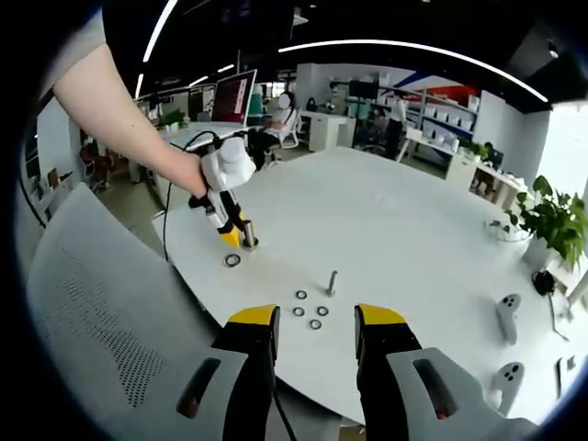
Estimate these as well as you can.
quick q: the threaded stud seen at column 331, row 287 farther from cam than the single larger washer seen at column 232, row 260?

No.

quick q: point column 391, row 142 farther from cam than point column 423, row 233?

Yes.

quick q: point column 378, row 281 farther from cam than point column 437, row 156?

No.

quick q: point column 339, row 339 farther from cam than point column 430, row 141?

No.

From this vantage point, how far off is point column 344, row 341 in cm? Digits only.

24.6

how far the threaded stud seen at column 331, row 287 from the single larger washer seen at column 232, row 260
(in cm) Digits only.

19.9

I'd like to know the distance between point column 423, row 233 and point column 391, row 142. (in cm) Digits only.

429.6

